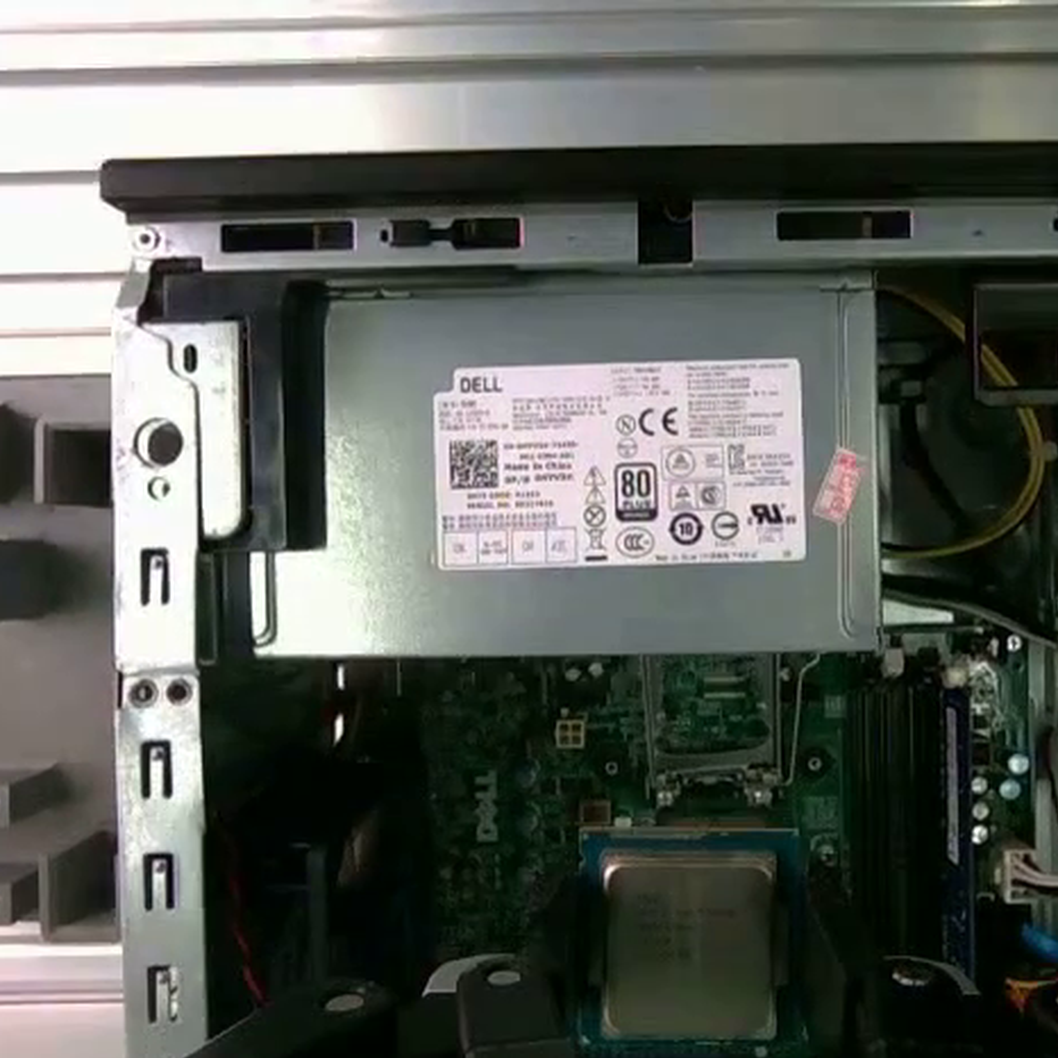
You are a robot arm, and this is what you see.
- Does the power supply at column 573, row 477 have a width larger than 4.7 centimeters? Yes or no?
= Yes.
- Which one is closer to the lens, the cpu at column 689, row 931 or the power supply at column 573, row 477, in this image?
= cpu
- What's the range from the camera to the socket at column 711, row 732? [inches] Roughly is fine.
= 13
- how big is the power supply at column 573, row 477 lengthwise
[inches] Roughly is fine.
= 5
